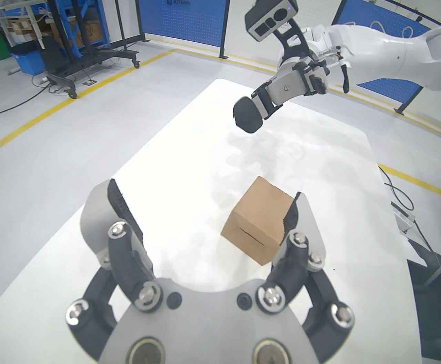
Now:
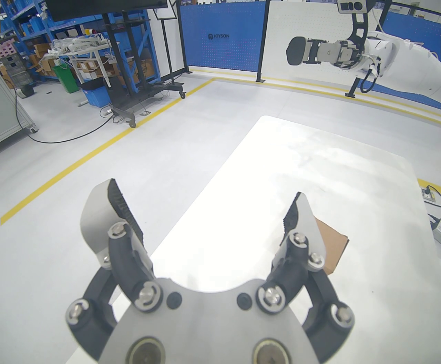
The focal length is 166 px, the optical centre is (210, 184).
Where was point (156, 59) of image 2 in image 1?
[105, 22]
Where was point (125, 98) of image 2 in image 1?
[64, 63]
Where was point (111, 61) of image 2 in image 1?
[48, 20]
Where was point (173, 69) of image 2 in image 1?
[126, 36]
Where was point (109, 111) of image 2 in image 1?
[45, 79]
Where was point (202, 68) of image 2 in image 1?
[161, 37]
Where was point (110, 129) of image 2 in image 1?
[45, 100]
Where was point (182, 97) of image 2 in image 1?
[136, 66]
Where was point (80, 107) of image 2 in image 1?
[10, 75]
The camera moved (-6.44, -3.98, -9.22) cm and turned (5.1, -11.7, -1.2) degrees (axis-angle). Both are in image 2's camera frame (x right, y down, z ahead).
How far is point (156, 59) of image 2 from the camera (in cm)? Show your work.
Same point in image 1: (105, 22)
Lens distortion: too large to triangulate
Depth ≈ 261.6 cm
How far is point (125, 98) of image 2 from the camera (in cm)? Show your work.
Same point in image 1: (64, 63)
Lens distortion: too large to triangulate
Depth ≈ 199.8 cm
